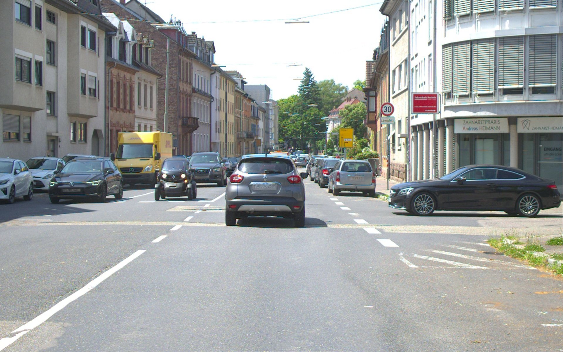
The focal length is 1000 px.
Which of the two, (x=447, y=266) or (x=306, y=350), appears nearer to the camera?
(x=306, y=350)

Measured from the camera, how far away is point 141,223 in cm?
2139

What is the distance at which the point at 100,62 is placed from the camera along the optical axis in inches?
2382

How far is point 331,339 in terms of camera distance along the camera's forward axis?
833 centimetres

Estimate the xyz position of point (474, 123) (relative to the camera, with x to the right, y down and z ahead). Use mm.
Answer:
(6873, -1692, 35348)

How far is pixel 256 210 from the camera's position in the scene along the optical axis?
21350 mm

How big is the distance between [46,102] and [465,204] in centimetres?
2853

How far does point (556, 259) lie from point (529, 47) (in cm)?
1935

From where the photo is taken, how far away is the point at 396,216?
81.9 feet

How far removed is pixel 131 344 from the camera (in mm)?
8019

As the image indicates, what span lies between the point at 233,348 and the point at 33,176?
27.8 metres

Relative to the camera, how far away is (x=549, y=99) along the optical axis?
3238cm

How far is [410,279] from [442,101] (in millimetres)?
25409

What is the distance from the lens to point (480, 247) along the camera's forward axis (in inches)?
672

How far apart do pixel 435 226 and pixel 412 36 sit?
31.2 meters

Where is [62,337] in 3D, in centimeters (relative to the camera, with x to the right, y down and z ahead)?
(-180, 136, 830)

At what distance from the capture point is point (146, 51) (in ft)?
255

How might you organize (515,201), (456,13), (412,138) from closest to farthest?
(515,201), (456,13), (412,138)

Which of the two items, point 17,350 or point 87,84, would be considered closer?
point 17,350

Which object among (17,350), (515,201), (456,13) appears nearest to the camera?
(17,350)

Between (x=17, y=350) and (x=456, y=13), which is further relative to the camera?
(x=456, y=13)

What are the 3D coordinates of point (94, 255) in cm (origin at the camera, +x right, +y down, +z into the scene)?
(-268, 120, 1459)

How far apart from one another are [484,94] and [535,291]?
2339cm
